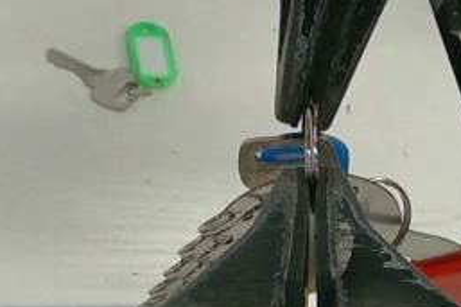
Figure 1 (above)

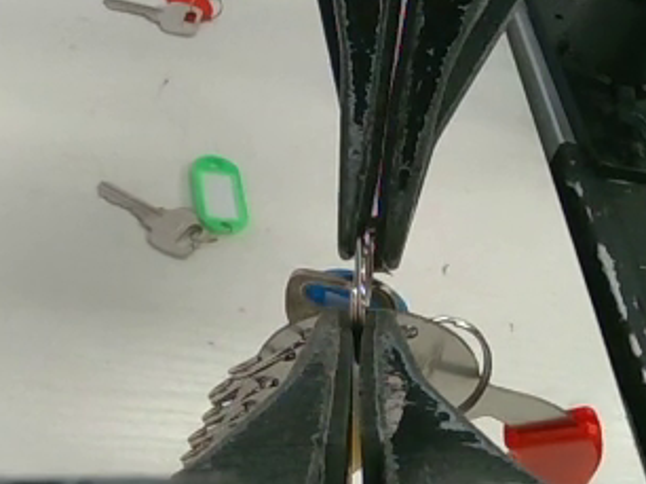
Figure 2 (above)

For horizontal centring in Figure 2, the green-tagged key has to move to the right.
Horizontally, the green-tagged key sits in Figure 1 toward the left.
